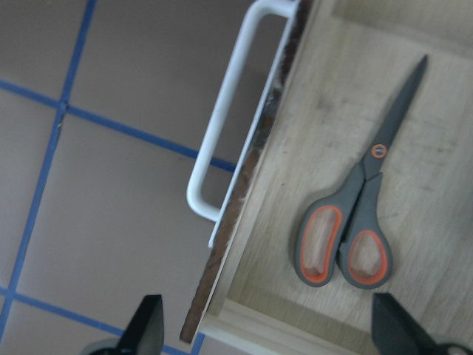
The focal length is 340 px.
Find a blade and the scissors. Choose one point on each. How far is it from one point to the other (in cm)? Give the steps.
Blade: pixel (375, 155), depth ~ 29.3 cm
Scissors: pixel (341, 222), depth ~ 29.6 cm
Offset across the image ~ 6.4 cm
Depth offset = 29.6 - 29.3 = 0.3 cm
Total distance = sqrt(offset across the image**2 + depth offset**2) = sqrt(6.4**2 + 0.3**2) = 6.4 cm
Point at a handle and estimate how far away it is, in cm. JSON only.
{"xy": [365, 260], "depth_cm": 29.8}
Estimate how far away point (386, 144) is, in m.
0.291
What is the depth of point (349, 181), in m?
0.297
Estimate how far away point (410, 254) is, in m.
0.297
